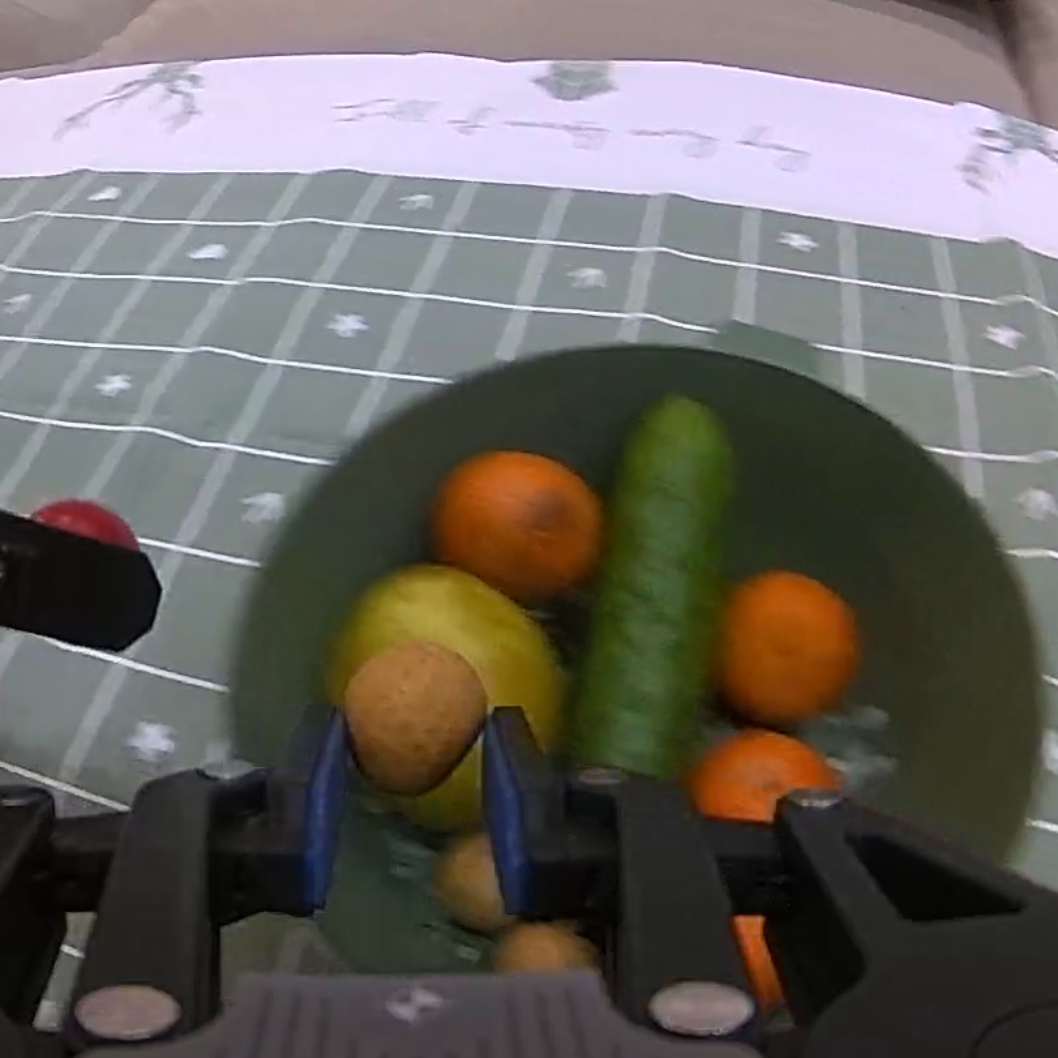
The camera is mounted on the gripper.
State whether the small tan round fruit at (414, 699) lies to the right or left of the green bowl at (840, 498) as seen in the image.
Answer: left
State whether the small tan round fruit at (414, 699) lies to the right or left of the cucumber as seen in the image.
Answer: left
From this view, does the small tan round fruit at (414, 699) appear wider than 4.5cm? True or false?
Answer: False
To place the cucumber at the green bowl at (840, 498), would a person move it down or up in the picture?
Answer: up
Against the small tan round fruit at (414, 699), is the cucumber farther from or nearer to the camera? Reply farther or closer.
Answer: farther
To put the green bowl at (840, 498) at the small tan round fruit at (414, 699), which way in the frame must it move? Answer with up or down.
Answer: down
